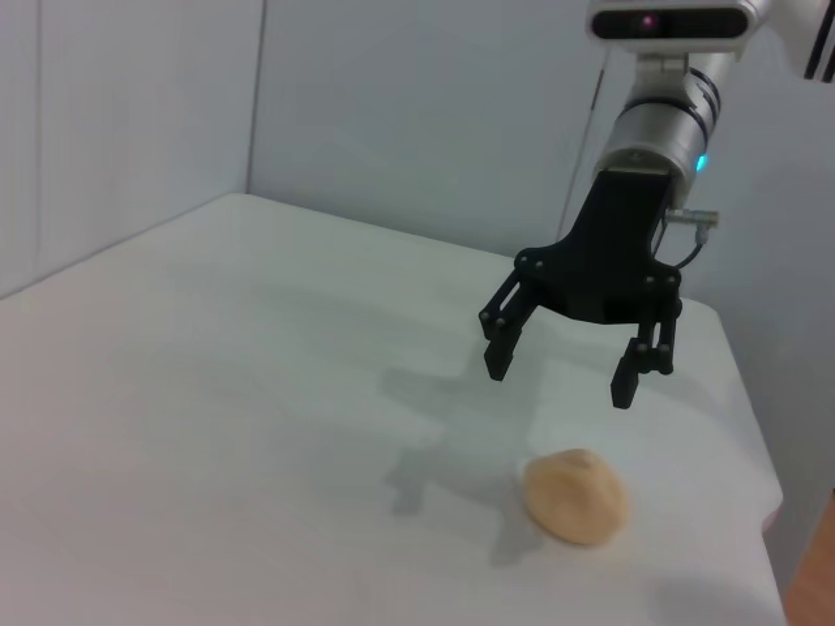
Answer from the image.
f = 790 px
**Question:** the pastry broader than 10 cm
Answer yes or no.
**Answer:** no

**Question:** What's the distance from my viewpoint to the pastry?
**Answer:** The pastry has a depth from the camera of 45.5 cm.

